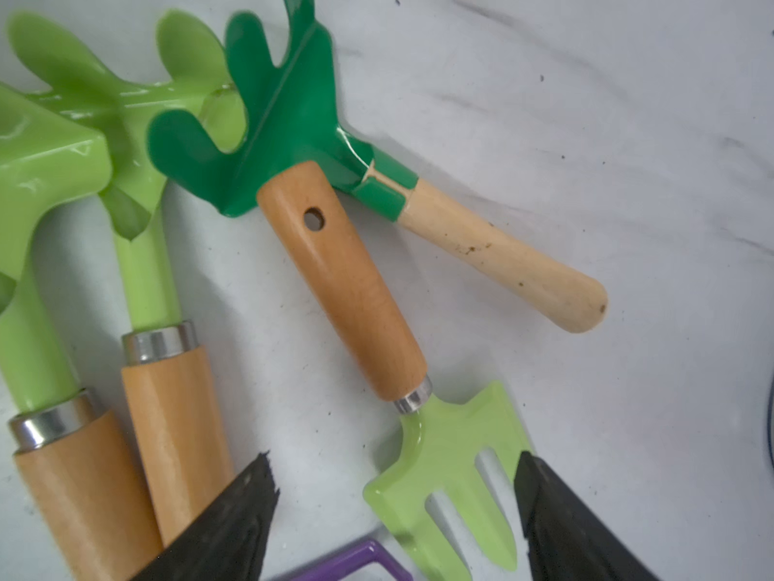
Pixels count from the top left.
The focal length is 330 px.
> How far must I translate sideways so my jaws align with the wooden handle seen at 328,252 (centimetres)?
Left: 2.3 centimeters.
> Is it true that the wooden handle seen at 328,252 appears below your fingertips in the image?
No.
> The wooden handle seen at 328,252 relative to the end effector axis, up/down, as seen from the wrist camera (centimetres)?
Up: 5.2 centimeters.
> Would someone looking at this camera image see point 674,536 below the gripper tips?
Yes.
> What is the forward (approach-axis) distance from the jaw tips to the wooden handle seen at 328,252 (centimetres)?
3.4 centimeters.
